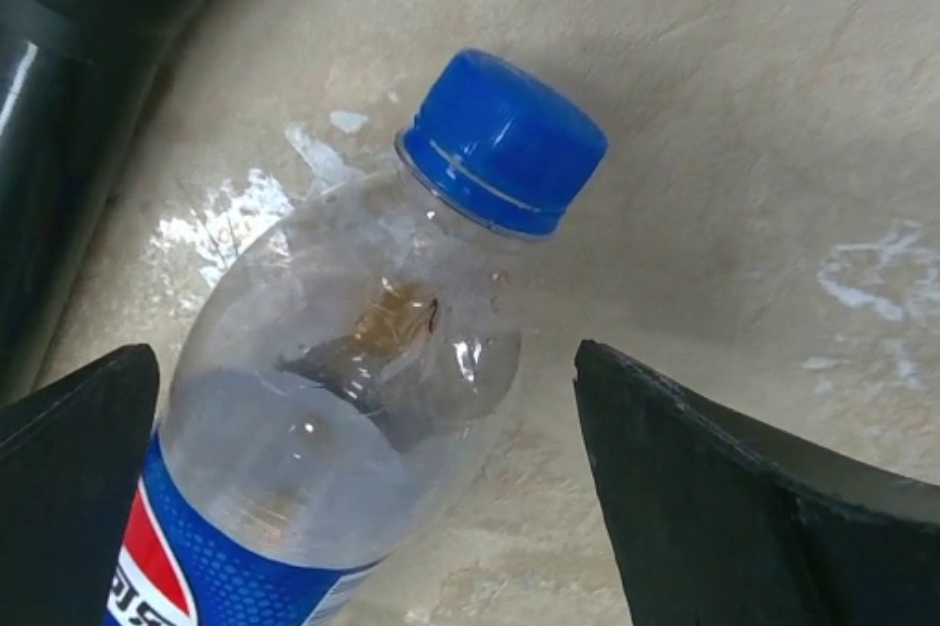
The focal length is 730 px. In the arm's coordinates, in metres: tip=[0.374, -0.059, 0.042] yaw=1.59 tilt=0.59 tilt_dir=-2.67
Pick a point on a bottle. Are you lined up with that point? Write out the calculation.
Bottle: at (344, 378)
Going straight down, the gripper lands at: (362, 361)
Gap right in the image: about 0.003 m
Gap up in the image: about 0.007 m (measured in the arm's xy plane; from this camera angle, the point appears below the landing spot)
Image right, in the arm's axes = (cos(yaw), sin(yaw)) = (cos(1.59), sin(1.59)) = (-0.019, 1.000)
Image up, in the arm's axes = (-sin(yaw), cos(yaw)) = (-1.000, -0.019)
Move = gap right * image right + gap up * image up = 0.003 * (-0.019, 1.000) + 0.007 * (-1.000, -0.019) = (-0.007, 0.003) m
Goal = tip + move = (0.374, -0.059) + (-0.007, 0.003) = (0.367, -0.056) m
Length of the move = sqrt((-0.007)^2 + 0.003^2) = 0.008 m
Lined up (within 0.02 m)? 0.008 < 0.02, so yes
